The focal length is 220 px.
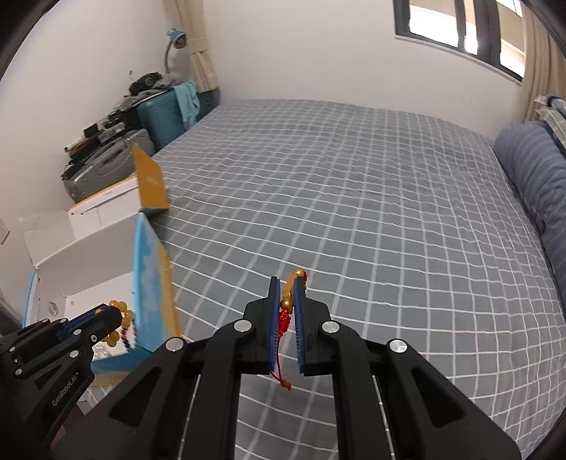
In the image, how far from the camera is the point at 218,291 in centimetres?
32.7

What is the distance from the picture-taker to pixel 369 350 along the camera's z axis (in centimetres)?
6.8

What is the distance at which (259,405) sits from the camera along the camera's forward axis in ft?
0.673

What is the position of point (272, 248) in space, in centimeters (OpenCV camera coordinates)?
(-2.9, 3.3, 39.0)

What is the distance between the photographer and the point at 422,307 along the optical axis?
0.278m

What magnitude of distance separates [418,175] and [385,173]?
0.112 m

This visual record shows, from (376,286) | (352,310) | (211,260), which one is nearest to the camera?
(352,310)

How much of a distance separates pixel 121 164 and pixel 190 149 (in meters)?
0.330

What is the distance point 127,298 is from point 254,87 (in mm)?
1157

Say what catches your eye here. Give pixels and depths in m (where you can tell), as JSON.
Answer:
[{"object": "gold bar", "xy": [287, 301], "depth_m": 0.114}, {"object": "box", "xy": [92, 255]}]

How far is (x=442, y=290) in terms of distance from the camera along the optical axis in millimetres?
294

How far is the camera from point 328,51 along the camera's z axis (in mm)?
755

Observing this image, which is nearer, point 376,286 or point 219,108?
point 376,286

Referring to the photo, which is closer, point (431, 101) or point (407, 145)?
point (407, 145)

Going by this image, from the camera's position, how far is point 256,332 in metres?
0.076

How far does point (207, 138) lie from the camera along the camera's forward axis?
33.28 inches

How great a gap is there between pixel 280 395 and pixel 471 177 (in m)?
0.816

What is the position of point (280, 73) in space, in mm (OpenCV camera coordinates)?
(-45, -812, 910)
